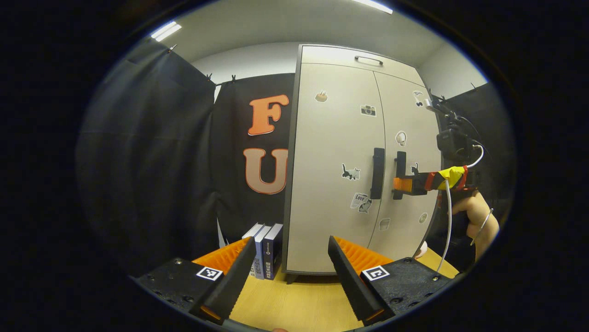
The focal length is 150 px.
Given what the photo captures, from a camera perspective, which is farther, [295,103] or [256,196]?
[256,196]

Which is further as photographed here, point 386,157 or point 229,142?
point 229,142

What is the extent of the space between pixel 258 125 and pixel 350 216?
834mm

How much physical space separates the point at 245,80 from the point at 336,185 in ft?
3.739

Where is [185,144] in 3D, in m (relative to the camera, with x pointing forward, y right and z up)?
(0.714, -0.654, 0.161)

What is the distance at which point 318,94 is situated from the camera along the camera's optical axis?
1.253ft

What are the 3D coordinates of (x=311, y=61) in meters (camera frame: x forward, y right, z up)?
(0.384, 0.064, 0.422)

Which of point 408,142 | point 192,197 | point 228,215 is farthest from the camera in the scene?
point 228,215

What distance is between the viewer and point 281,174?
3.050 feet

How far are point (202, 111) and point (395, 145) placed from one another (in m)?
1.114

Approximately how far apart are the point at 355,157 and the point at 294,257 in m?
0.405

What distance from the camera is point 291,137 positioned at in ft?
1.292

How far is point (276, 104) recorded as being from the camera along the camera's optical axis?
0.917 meters

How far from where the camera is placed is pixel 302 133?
0.390 metres

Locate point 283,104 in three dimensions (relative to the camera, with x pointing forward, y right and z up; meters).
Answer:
(0.911, -0.063, 0.482)

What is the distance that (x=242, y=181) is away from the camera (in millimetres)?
958

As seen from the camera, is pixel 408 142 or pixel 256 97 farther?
pixel 256 97

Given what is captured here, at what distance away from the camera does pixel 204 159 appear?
88.5 cm

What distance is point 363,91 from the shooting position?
364 millimetres

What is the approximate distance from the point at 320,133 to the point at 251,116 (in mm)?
723

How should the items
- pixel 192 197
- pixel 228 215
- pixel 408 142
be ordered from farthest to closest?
pixel 228 215, pixel 192 197, pixel 408 142

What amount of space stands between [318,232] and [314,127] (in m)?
0.341

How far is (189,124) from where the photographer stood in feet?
2.376
